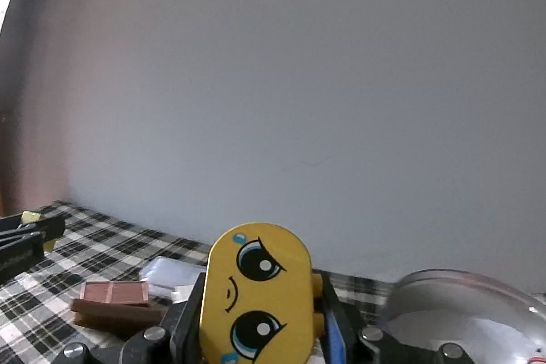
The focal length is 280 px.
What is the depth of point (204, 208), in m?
0.43
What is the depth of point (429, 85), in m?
0.30
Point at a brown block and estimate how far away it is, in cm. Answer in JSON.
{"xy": [118, 298], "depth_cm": 23.2}
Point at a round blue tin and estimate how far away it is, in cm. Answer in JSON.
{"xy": [338, 358], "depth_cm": 7.1}
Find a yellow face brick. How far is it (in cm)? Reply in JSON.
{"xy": [255, 311], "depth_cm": 8.5}
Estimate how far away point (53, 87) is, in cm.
47.6
